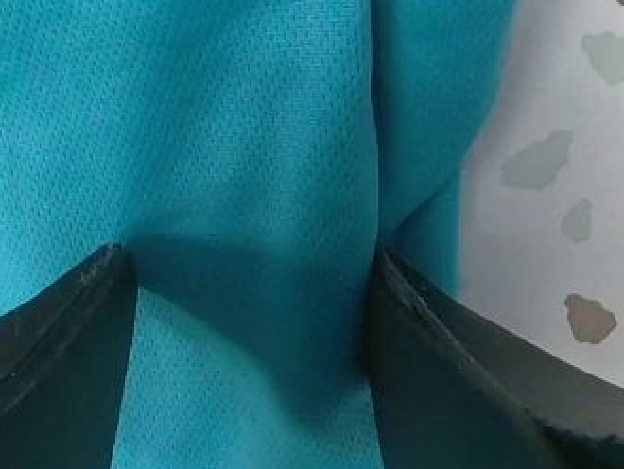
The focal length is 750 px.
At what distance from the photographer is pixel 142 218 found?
0.465ft

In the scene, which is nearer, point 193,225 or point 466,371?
point 466,371

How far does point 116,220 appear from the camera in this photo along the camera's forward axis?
14.3 centimetres

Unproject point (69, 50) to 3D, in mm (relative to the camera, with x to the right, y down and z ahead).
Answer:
(-44, -33, 128)

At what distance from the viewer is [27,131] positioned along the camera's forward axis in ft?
0.454

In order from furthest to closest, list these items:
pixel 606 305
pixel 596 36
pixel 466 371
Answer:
pixel 606 305, pixel 596 36, pixel 466 371

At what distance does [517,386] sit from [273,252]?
0.063 m

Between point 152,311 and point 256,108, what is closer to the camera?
point 256,108

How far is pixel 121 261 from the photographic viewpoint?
134 millimetres

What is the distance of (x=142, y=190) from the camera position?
5.46 inches

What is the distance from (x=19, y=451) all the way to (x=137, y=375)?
0.084 m

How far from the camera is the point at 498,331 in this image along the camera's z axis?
101 millimetres

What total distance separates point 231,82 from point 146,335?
5.9cm

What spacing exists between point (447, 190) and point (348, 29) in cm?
3.7

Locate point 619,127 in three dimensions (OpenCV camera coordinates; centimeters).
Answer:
(5.2, -1.8, 12.9)

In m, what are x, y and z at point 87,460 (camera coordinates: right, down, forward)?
(-0.033, 0.033, 0.109)

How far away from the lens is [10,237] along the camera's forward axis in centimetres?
15.1

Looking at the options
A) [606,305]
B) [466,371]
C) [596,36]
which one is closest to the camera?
[466,371]

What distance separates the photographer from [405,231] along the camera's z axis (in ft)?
0.466

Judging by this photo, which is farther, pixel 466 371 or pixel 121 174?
pixel 121 174

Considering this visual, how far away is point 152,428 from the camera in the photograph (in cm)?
16.5

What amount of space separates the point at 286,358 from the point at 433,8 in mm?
72

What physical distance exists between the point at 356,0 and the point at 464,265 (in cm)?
5.9
